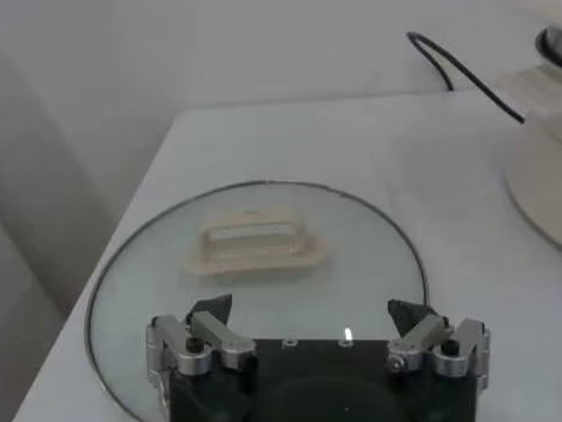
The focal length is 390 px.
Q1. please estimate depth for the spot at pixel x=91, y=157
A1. Approximately 661 mm.

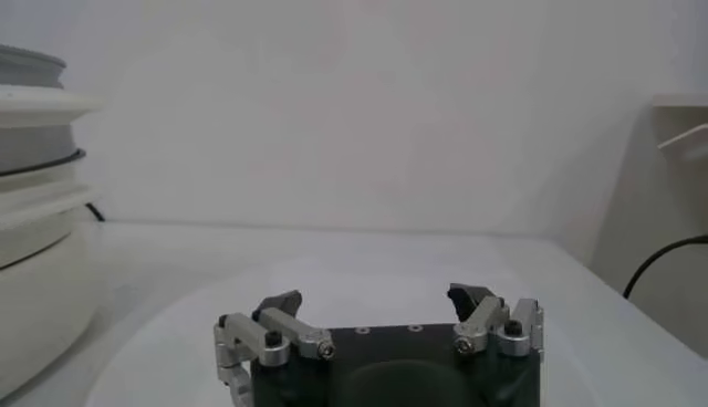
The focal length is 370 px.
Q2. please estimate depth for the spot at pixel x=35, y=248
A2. Approximately 248 mm.

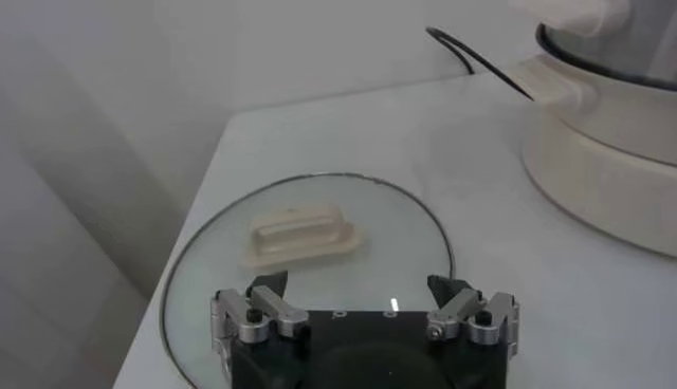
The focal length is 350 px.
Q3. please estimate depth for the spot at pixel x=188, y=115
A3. Approximately 615 mm.

